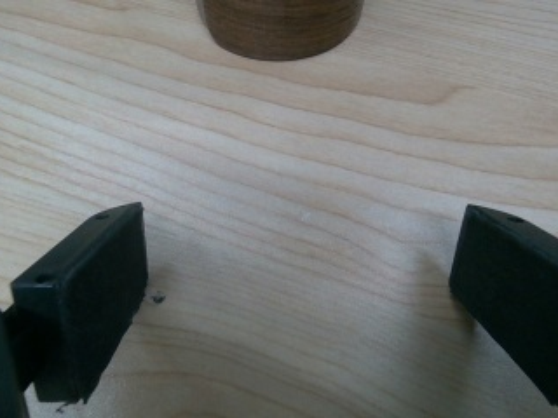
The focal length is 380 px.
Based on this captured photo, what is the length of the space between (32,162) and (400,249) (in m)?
0.115

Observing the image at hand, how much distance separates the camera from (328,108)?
13.0cm

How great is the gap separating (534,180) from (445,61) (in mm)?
54

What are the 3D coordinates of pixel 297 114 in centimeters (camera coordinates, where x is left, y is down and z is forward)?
(-0.6, -3.2, 12.8)

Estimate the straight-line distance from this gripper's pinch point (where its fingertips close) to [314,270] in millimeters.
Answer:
15

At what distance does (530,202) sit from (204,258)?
0.097 m

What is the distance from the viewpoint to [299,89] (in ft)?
0.438

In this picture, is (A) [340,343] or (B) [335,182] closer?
(A) [340,343]

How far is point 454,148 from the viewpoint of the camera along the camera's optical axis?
12.4 cm

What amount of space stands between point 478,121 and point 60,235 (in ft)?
0.448

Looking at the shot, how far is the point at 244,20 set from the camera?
12.7 cm

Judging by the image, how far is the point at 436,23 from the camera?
152 millimetres

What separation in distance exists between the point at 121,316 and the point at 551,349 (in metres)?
0.078

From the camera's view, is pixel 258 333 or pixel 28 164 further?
pixel 28 164

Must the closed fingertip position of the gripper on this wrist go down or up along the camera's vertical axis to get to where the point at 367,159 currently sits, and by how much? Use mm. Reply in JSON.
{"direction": "up", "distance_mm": 22}

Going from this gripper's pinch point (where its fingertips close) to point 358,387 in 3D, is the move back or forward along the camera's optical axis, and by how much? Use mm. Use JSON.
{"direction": "back", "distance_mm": 23}

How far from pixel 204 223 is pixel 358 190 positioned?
4.7 centimetres

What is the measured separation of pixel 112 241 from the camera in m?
0.072

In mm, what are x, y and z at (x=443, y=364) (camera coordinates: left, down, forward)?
(-40, 38, 93)

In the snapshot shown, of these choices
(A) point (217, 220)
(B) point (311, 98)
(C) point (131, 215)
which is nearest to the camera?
(C) point (131, 215)

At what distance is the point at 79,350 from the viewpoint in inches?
2.38

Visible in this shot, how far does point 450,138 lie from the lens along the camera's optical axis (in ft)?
0.412

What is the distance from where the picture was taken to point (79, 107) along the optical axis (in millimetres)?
127

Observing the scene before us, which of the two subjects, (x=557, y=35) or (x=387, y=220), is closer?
(x=387, y=220)

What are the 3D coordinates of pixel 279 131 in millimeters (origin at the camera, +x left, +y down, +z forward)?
(0, -26, 125)

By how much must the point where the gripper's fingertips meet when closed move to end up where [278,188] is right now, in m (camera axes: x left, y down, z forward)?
(0.004, -0.012, 0.002)

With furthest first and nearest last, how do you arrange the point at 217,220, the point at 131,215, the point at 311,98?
the point at 311,98
the point at 217,220
the point at 131,215
